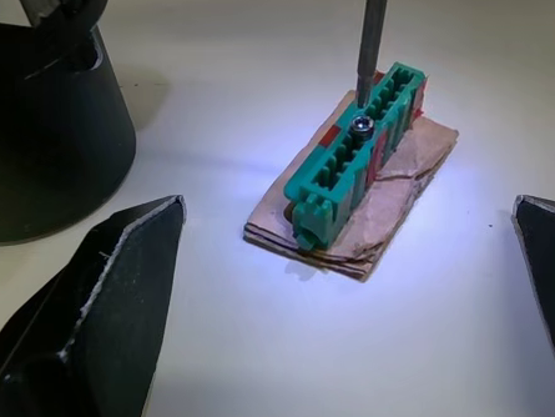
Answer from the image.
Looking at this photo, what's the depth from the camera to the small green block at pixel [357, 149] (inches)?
3.8
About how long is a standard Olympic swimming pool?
50 meters
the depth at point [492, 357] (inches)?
3.4
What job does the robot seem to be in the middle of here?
Placing or driving a screw
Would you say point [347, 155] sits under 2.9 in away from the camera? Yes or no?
no
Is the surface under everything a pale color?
Yes, it is.
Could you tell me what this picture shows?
A green slotted plastic part with a screw on it rests on layered brown cardboard, with a thin metal rod above it and dark gripper jaws at the sides.
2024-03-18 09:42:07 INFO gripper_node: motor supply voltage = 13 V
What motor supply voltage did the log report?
13 V
